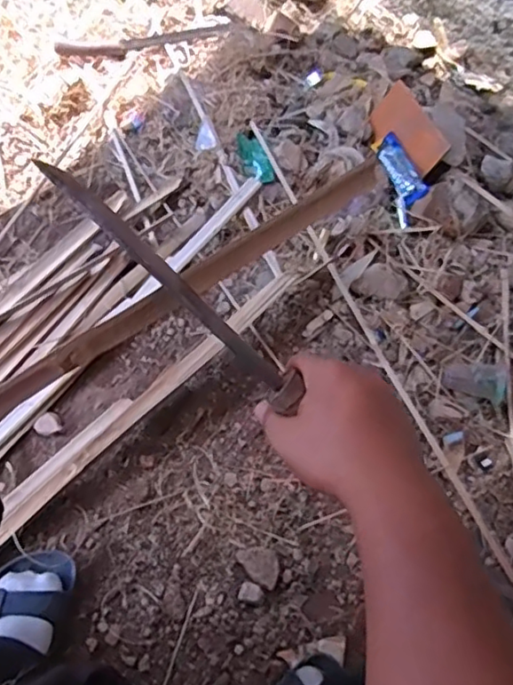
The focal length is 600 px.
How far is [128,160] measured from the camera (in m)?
1.160

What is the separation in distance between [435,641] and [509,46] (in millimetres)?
1393

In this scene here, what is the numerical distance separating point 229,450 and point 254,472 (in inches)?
1.96

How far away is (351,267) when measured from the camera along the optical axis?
1.045 metres

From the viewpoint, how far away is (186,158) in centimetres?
115.0

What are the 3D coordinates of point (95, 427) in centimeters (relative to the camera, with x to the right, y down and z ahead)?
(-23.1, 12.3, 85.4)

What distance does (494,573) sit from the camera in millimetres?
813

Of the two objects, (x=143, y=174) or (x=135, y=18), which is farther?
(x=135, y=18)

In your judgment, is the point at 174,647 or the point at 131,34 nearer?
the point at 174,647

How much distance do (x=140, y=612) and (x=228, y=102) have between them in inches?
36.35

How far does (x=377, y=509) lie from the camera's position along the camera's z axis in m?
0.344

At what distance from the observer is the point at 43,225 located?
1.081m

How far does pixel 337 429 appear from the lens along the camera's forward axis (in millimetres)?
378

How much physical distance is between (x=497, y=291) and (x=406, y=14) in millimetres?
789

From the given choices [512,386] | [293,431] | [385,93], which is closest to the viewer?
[293,431]

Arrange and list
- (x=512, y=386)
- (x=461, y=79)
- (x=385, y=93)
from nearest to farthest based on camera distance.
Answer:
(x=512, y=386), (x=385, y=93), (x=461, y=79)

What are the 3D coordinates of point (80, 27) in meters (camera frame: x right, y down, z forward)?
(-0.367, -0.655, 1.281)

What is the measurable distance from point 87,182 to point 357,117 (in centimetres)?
53.7

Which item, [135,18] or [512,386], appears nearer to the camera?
[512,386]

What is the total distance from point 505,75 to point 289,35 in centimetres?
48.9

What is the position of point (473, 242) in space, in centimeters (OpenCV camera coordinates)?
(38.9, -17.7, 109.1)

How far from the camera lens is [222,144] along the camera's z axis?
114.6 cm

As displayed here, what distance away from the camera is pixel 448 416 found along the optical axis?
0.946 m
